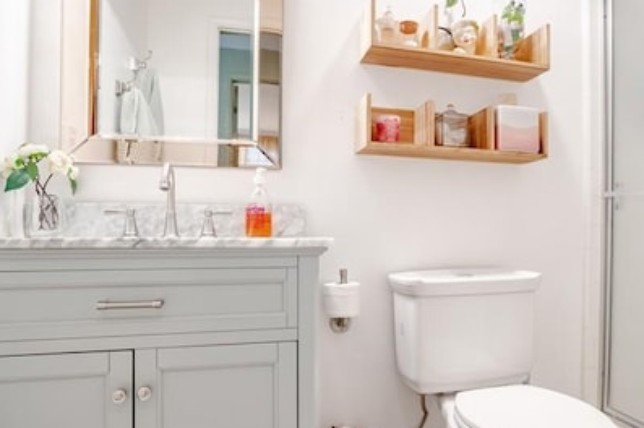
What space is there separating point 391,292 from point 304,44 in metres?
0.86

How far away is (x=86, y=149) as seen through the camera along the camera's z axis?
1.62 m

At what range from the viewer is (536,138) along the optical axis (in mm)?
1627

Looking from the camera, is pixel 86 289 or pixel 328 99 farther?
pixel 328 99

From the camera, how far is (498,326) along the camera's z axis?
1.49 meters

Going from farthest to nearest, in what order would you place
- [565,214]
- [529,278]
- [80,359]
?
1. [565,214]
2. [529,278]
3. [80,359]

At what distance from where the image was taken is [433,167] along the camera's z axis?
5.72 ft

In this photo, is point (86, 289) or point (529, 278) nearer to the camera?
point (86, 289)

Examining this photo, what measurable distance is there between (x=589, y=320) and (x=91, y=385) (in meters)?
1.62

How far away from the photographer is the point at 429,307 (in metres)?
1.48

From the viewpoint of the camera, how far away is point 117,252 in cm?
112

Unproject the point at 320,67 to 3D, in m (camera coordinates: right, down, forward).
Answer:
(0.00, -0.48, 1.71)

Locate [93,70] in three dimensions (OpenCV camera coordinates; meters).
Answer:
(-0.66, -0.42, 1.64)

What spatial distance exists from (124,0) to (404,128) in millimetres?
936

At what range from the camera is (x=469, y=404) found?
1242 millimetres

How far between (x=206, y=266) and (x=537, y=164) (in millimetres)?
1254

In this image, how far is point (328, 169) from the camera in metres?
1.69

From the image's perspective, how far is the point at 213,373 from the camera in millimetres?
1140

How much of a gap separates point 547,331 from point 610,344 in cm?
24

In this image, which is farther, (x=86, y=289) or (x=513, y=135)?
(x=513, y=135)

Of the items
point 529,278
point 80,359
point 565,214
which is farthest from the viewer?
point 565,214

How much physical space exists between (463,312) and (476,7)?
1.10 m

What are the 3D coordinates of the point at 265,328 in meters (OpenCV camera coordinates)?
(-0.12, 0.25, 1.16)
